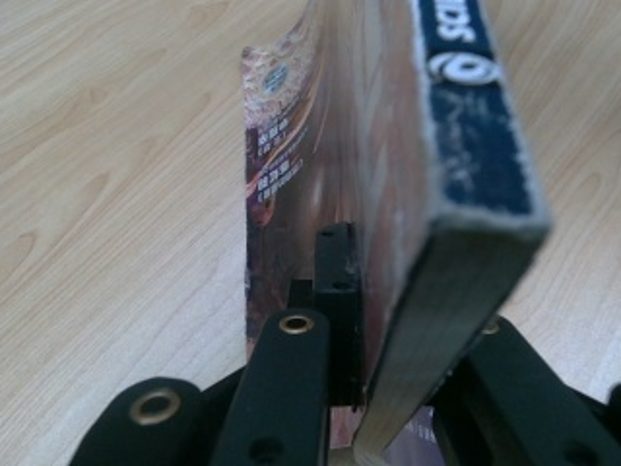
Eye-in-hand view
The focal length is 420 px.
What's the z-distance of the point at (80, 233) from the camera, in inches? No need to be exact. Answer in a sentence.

From the lens, the point at (80, 233) is about 9 inches away.

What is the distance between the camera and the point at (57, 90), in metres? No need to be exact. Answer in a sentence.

Seen from the camera, the point at (57, 90) lies at a depth of 0.29 metres.

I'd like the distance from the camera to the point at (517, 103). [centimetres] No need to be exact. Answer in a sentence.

Seen from the camera, the point at (517, 103) lies at a depth of 27 centimetres.

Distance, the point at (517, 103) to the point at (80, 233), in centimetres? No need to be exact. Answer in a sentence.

The distance from the point at (517, 103) to the point at (80, 233) is 28 centimetres.

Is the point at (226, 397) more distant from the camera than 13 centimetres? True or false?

false

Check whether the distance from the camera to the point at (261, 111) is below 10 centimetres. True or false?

false

